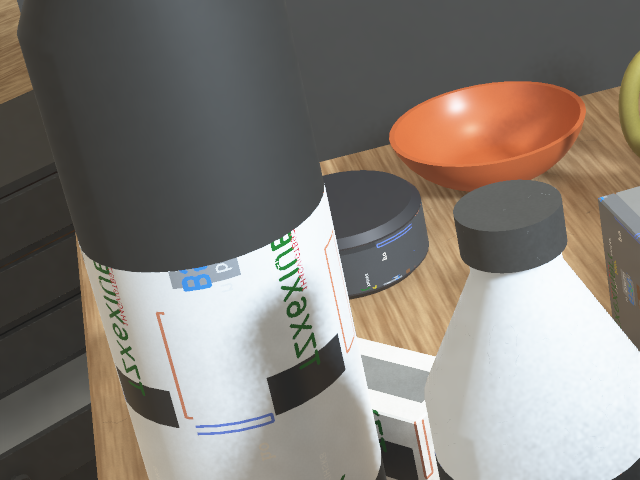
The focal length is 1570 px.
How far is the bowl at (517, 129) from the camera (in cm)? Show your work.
True span ≈ 10.4 cm
Edge pixels: (396, 153), (584, 116)
Span in the image = sqrt((584 - 396)^2 + (153 - 116)^2) = 192 px
Distance = focal length * true span / span in the image = 1570 * 10.4 / 192 = 85.0 cm
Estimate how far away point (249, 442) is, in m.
0.541
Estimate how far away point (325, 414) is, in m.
0.550
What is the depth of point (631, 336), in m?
0.675
